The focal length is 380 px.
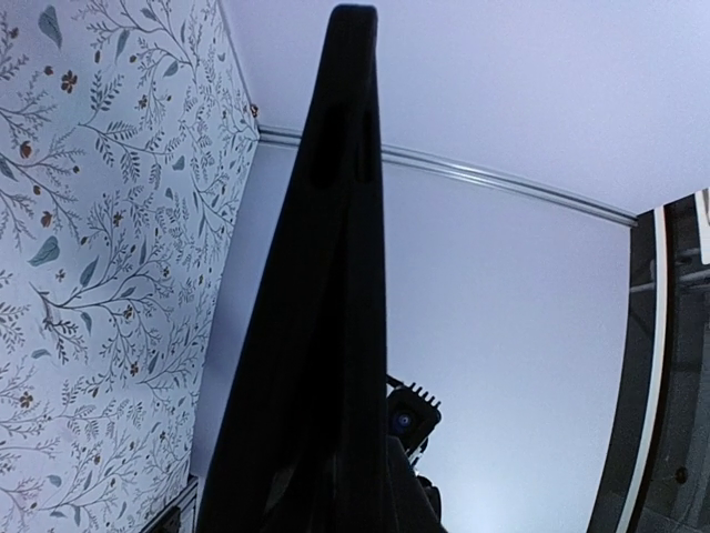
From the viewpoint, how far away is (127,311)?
35.0 centimetres

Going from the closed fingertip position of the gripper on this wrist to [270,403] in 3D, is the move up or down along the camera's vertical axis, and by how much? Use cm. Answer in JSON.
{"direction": "up", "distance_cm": 3.1}

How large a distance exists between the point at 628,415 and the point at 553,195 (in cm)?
205.7

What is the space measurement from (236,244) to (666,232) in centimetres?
247.0

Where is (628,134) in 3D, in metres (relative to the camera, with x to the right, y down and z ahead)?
(0.484, -0.221, 0.515)

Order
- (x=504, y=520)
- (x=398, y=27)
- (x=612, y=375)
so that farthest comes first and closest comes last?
(x=612, y=375) > (x=504, y=520) > (x=398, y=27)

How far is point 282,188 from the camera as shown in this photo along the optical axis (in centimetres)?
74.9

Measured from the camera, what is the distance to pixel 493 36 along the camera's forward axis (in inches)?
16.13

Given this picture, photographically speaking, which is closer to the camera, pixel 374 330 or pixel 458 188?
pixel 374 330

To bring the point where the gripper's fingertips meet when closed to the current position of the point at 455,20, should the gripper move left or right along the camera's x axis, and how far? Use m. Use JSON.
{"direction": "right", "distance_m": 0.131}

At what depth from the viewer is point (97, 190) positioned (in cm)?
26.7

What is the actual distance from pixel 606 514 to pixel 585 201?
2.425m

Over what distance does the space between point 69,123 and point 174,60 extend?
16.7cm

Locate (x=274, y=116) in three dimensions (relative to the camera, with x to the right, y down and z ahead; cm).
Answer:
(-15.4, -29.0, 70.8)

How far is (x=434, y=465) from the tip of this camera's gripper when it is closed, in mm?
697

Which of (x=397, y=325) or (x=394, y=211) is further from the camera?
(x=394, y=211)

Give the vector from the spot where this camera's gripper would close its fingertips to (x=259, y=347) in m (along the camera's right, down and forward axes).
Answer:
(-0.014, -0.039, -0.039)

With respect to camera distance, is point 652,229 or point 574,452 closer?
point 574,452

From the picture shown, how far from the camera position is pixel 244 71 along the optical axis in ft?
1.840

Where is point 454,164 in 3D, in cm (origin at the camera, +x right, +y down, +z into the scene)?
(22.0, -20.6, 77.3)

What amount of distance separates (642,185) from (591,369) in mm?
430

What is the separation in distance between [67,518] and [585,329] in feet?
3.147

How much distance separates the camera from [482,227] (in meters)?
0.774

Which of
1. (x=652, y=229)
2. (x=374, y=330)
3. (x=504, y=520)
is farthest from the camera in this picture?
(x=652, y=229)

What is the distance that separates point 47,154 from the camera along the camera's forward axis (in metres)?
0.197

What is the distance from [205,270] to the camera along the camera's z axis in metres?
0.575

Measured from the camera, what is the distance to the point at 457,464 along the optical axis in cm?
67.2
